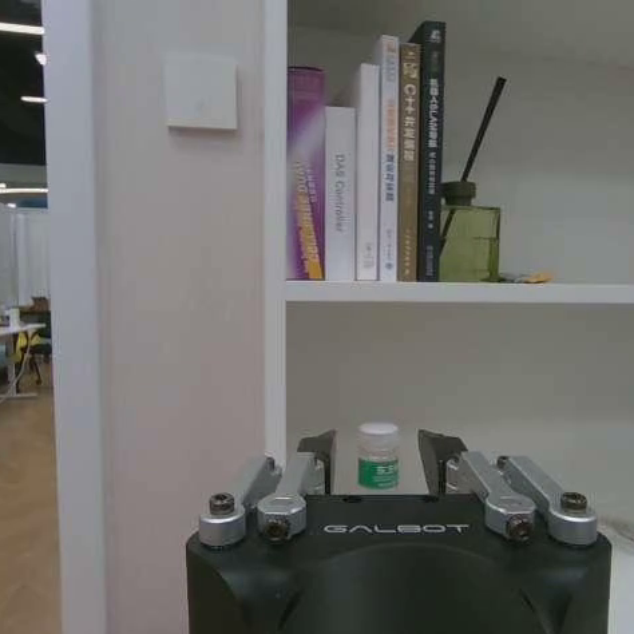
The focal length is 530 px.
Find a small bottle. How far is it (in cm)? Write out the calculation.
Pixel: (379, 438)
Endpoints: (359, 455), (398, 456)
Apparent size = √((398 - 359)² + (456 - 455)²) = 39 px
Real size ≈ 3.8 cm
Distance = focal length · real size / apparent size = 530 · 3.8 / 39 = 51.6 cm
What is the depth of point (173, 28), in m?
0.65
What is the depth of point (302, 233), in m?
0.52
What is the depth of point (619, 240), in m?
0.80
